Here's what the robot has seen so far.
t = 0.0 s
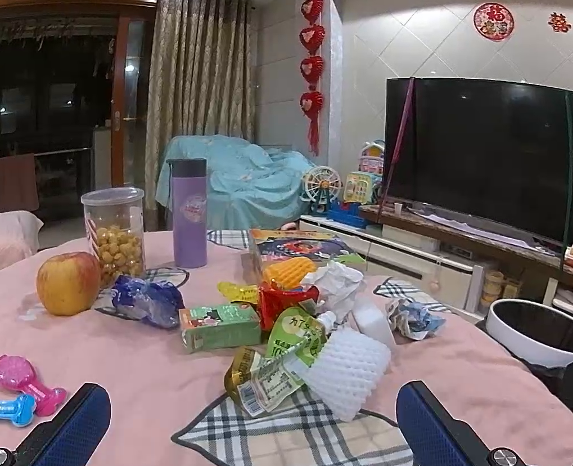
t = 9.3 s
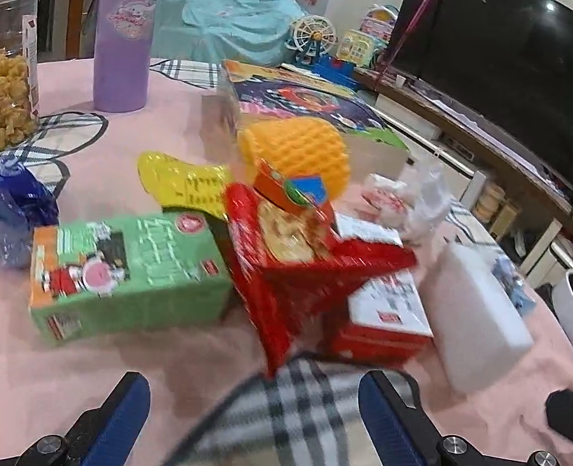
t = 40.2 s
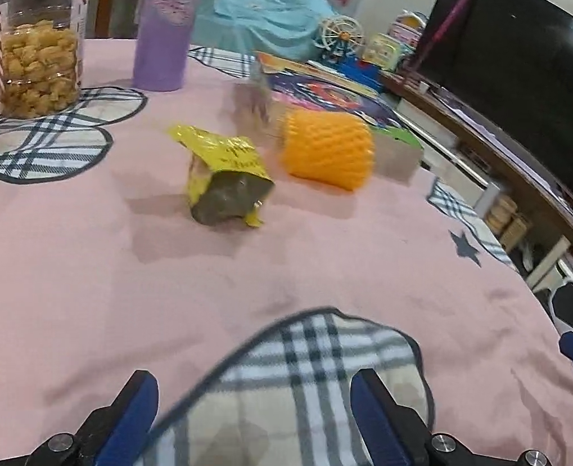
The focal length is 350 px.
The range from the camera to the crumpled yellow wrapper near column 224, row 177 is 188 mm.
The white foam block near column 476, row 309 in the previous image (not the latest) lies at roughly 158 mm from the camera.
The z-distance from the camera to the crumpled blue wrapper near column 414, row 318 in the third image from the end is 415 mm.
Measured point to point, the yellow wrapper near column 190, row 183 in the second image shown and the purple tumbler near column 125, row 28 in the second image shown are 232 mm apart.
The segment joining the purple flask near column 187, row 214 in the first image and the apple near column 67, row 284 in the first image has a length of 257 mm.
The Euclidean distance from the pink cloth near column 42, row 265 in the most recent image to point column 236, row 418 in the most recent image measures 122 mm.
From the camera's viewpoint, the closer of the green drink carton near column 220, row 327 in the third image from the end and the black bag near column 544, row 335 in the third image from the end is the green drink carton.
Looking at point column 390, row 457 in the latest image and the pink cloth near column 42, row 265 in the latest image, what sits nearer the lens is point column 390, row 457 in the latest image.
